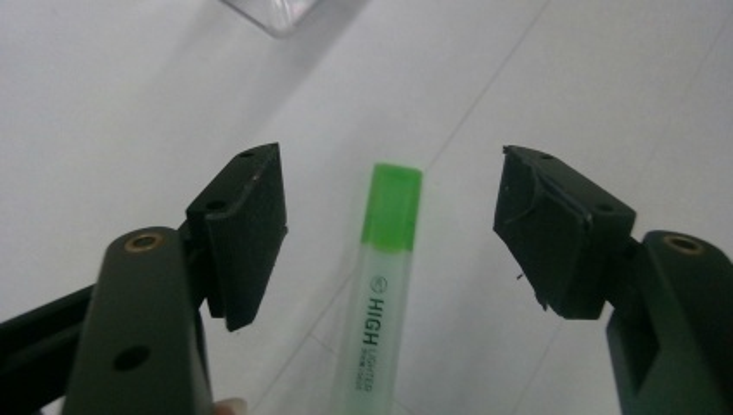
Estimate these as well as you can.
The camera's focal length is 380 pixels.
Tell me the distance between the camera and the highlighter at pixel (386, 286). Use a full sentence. The highlighter at pixel (386, 286) lies at roughly 16.4 centimetres from the camera.
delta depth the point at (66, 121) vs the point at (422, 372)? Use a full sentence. Subtracting the depth of the point at (422, 372) from that of the point at (66, 121) gives 2.7 centimetres.
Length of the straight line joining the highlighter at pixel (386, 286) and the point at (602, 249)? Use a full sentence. The segment joining the highlighter at pixel (386, 286) and the point at (602, 249) has a length of 9.9 centimetres.
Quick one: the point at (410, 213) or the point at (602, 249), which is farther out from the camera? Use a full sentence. Seen from the camera, of the point at (602, 249) and the point at (410, 213) the further one is the point at (410, 213).
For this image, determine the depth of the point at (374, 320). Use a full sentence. The estimated depth of the point at (374, 320) from the camera is 16.0 centimetres.
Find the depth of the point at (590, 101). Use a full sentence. The depth of the point at (590, 101) is 20.6 centimetres.
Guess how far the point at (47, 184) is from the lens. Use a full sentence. The z-distance from the camera to the point at (47, 184) is 18.5 centimetres.
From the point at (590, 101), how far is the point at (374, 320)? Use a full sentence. The real-world distance between the point at (590, 101) and the point at (374, 320) is approximately 16.8 centimetres.
